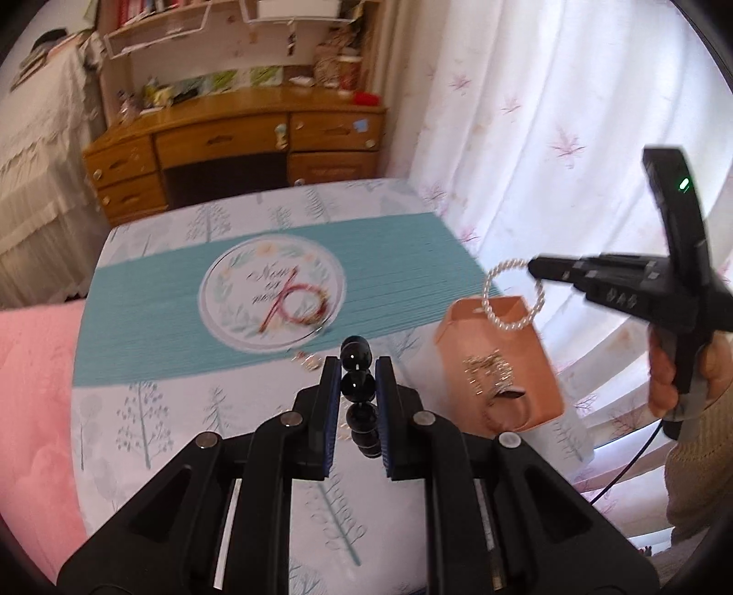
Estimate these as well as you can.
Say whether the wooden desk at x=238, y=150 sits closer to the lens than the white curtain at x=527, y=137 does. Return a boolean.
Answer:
False
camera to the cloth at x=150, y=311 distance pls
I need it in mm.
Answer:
318 millimetres
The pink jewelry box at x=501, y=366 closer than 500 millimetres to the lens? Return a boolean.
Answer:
True
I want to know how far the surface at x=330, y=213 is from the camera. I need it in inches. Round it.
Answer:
20 inches
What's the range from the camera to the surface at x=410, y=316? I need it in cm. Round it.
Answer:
37 centimetres
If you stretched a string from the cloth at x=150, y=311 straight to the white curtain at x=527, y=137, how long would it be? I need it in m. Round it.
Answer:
0.66 metres
